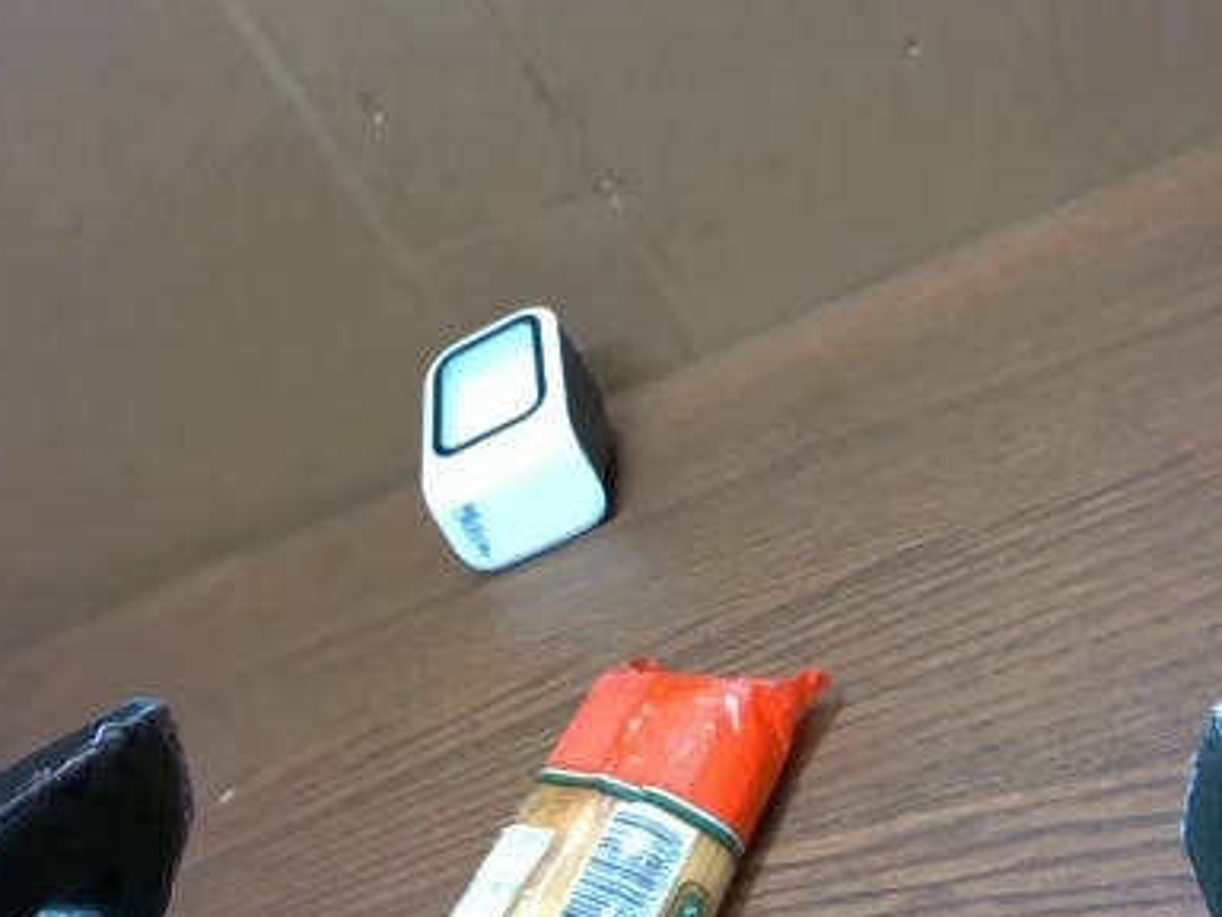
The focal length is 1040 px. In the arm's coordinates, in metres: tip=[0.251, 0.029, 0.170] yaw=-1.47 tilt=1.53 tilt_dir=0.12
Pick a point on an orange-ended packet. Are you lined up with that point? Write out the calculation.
Orange-ended packet: pixel (606, 874)
Spot straight below the gripper: below the image
Offset right in the image ≈ -0.108 m
Offset up in the image ≈ 0.128 m
Image right, in the arm's axes = (cos(yaw), sin(yaw)) = (cos(-1.47), sin(-1.47)) = (0.101, -0.995)
Image up, in the arm's axes = (-sin(yaw), cos(yaw)) = (0.995, 0.101)
Move = offset right × image right + offset up × image up = -0.108 × (0.101, -0.995) + 0.128 × (0.995, 0.101) = (0.116, 0.120) m
Target = tip + move = (0.251, 0.029) + (0.116, 0.120) = (0.367, 0.149) m
Distance to move = √(0.116² + 0.120²) = 0.167 m
Lined up (within 0.02 m)? 0.167 ≥ 0.02, so no
